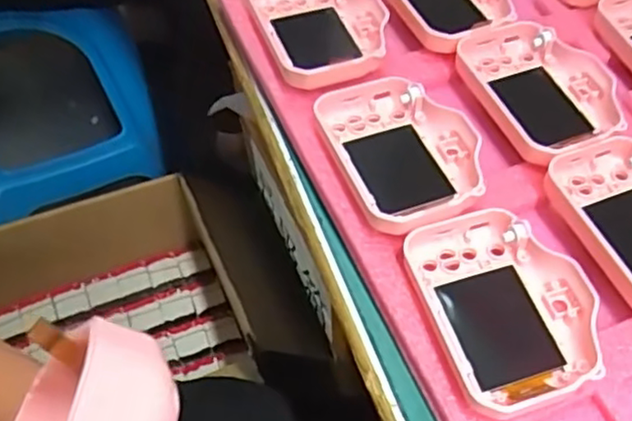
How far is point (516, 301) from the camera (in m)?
0.247
